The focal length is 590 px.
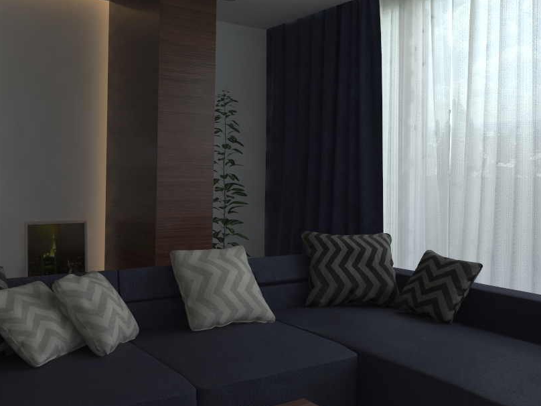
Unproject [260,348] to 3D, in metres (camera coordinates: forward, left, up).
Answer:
(2.73, 0.04, -0.66)

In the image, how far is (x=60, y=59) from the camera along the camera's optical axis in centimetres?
486

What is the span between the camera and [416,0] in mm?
4344

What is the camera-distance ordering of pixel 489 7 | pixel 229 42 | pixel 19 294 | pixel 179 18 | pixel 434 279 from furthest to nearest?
pixel 229 42 → pixel 179 18 → pixel 489 7 → pixel 434 279 → pixel 19 294

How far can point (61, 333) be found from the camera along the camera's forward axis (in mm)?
2528

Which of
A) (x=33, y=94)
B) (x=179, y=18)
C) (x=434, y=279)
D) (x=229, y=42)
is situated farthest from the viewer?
(x=229, y=42)

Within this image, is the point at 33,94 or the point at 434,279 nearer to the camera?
the point at 434,279

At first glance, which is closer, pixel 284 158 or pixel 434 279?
pixel 434 279

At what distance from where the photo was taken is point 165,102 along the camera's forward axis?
4.16 m

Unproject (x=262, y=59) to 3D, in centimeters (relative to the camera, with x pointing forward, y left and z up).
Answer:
(584, 8, 143)

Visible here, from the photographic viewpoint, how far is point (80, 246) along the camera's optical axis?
16.5 ft

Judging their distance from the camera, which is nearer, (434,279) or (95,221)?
(434,279)

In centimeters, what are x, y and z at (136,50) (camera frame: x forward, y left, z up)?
(445, 102, 116)

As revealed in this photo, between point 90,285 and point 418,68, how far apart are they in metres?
2.90

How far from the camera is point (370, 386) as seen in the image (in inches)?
108

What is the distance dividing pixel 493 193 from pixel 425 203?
0.52 meters

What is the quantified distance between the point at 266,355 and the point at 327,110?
2882 mm

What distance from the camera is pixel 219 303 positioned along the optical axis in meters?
3.03

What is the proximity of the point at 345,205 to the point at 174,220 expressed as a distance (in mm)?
1515

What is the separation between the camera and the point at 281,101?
5.70m

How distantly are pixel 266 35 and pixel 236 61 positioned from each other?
46 centimetres

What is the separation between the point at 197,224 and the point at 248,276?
47.8 inches

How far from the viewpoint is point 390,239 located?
3.83m
